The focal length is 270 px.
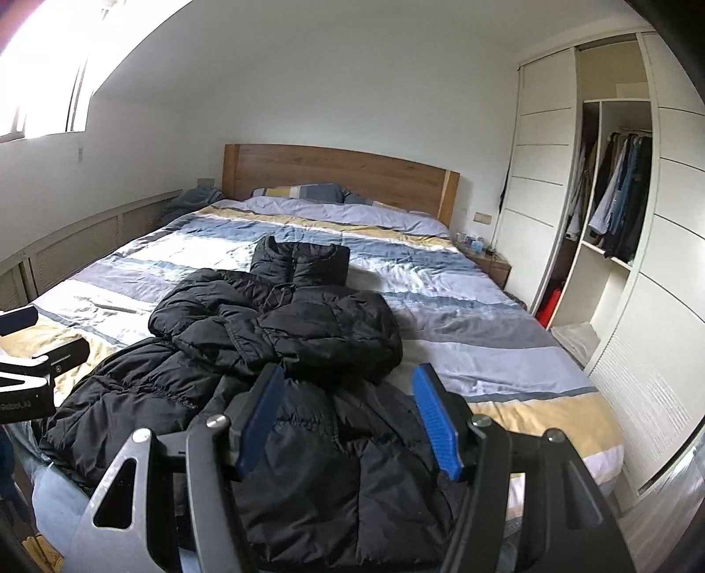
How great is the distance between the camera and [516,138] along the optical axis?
1712 millimetres

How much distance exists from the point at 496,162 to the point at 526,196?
0.43m

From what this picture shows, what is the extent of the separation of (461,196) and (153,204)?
8.191 ft

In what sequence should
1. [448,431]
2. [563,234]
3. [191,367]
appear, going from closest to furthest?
1. [448,431]
2. [191,367]
3. [563,234]

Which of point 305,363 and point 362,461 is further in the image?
point 305,363

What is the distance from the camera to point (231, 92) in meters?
1.60

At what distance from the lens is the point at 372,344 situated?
46.2 centimetres

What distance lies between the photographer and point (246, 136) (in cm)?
179.1

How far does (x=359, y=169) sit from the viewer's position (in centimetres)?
189.3

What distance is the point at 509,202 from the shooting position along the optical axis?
6.286 ft

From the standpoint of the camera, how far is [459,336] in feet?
2.15

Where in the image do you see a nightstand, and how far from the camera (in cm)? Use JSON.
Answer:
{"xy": [489, 260], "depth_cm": 185.9}

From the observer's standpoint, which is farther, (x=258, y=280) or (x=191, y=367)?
(x=258, y=280)

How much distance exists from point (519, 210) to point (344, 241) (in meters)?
1.52

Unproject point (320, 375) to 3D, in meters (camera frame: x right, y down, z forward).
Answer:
(-0.043, 0.120, 0.403)

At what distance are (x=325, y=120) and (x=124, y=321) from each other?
1940 mm

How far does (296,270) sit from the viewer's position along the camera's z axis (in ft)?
2.49

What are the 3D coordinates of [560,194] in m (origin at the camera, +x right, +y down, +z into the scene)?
(1.395, -0.673, 1.278)
